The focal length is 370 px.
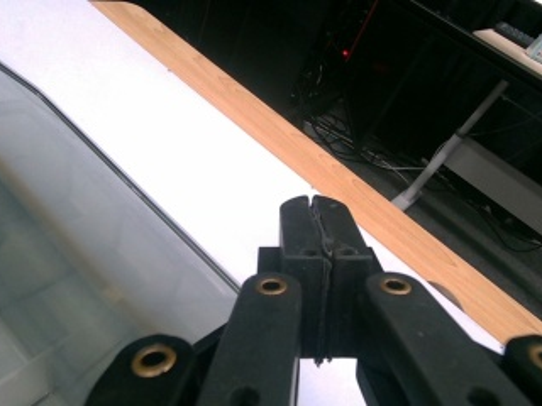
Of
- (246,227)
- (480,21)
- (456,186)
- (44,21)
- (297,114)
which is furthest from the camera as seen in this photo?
(456,186)

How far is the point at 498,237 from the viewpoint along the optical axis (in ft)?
5.686

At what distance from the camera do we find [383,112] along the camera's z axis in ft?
4.685

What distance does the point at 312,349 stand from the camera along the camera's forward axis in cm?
8.0

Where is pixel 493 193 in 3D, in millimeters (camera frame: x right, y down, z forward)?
(892, -38, 1450)

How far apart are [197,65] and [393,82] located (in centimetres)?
111.7

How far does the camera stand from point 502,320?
336 millimetres

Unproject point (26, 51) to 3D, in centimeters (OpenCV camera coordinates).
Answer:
(-21.6, -13.4, 32.8)

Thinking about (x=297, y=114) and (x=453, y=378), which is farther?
(x=297, y=114)

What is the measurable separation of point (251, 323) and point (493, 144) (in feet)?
5.828

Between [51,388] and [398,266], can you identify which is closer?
[51,388]

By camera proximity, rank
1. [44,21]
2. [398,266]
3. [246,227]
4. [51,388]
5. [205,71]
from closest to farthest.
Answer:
1. [51,388]
2. [246,227]
3. [398,266]
4. [44,21]
5. [205,71]

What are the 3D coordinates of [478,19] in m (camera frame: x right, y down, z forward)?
(0.722, -0.640, 1.257)

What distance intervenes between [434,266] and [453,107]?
159.4 cm

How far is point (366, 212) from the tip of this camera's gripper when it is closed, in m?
0.279

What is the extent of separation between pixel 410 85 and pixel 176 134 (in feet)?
4.103

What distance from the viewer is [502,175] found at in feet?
4.595

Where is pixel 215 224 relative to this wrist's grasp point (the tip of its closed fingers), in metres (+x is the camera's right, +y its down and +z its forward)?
(-0.051, 0.009, 0.155)

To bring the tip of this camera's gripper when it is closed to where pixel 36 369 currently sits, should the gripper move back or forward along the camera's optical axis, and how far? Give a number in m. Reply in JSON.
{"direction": "forward", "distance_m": 0.054}

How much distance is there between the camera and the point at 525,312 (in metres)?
0.358

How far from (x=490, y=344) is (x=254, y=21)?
1.297 metres

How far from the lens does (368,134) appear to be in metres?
1.511

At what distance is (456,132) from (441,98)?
0.394 metres

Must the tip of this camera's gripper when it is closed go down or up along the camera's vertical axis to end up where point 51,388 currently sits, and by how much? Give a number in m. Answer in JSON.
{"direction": "down", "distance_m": 0.075}

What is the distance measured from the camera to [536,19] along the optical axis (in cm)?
124.1

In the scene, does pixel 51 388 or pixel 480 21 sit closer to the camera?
pixel 51 388

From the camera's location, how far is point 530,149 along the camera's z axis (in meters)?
1.503
